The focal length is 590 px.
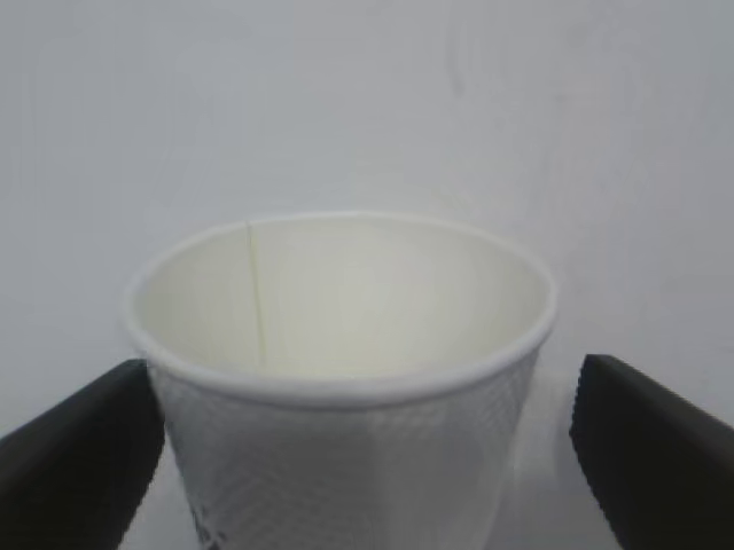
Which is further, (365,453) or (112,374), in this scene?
(112,374)

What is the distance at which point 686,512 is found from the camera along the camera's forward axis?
0.087 meters

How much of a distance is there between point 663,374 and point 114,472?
148 mm

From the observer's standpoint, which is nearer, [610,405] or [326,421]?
[326,421]

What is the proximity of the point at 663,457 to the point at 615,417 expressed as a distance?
0.015 metres

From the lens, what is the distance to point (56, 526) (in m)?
0.085

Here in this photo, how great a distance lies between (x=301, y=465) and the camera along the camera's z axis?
88 millimetres

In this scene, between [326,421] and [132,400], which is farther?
[132,400]

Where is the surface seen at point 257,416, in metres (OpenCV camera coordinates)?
(-0.017, 0.022, 0.085)

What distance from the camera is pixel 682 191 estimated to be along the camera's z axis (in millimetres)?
165

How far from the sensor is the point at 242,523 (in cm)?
9.9

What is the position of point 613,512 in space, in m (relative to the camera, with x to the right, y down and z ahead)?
(0.044, 0.047, 0.110)

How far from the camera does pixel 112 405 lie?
101 mm

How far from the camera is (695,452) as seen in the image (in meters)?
0.085

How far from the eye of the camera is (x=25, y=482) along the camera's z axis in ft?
0.253

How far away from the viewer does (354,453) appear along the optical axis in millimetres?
88

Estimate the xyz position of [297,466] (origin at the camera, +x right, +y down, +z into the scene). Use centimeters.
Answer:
(-1.1, 3.1, 8.9)

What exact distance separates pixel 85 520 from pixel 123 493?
12 millimetres

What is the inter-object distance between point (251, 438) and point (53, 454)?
2.7cm

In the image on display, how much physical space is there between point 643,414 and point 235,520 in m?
0.070
